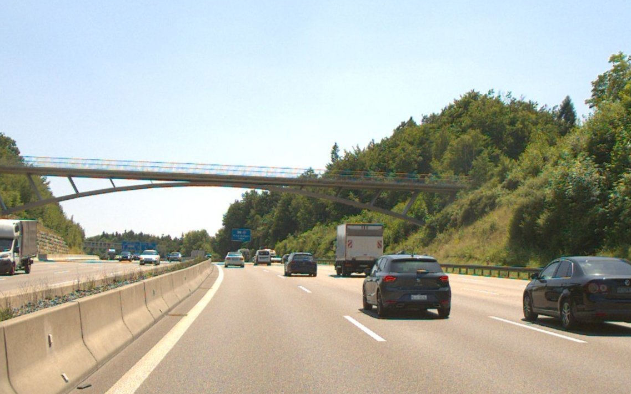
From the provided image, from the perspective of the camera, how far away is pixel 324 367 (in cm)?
1177

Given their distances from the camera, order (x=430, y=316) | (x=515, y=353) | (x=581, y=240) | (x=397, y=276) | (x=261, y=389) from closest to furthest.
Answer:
(x=261, y=389) → (x=515, y=353) → (x=397, y=276) → (x=430, y=316) → (x=581, y=240)

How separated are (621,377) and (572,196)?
5648 centimetres

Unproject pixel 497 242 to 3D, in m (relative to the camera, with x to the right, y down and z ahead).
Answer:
(15.65, 3.79, 77.69)

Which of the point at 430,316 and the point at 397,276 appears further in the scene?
the point at 430,316

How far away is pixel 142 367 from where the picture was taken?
11.4 m

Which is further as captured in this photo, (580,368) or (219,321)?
(219,321)

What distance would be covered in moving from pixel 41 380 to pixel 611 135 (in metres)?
61.6

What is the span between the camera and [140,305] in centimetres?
1717

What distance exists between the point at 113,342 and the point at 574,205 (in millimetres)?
55383

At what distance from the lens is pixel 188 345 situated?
1421 centimetres

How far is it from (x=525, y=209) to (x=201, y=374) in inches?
2419

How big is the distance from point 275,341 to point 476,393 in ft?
19.2

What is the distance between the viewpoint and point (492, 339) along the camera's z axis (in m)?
15.7

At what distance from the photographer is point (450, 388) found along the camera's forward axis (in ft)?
33.0

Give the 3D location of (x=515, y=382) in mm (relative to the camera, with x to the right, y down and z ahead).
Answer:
(2350, 2080, 10564)

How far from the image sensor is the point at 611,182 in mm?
63063

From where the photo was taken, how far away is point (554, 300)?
18779 millimetres

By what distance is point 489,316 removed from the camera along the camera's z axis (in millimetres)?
21197

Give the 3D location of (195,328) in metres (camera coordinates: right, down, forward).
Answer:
(-2.34, 2.43, 17.23)

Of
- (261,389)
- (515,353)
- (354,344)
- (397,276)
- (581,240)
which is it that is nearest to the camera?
(261,389)

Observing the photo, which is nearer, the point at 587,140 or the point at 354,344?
the point at 354,344

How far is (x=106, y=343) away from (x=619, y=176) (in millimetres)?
53908
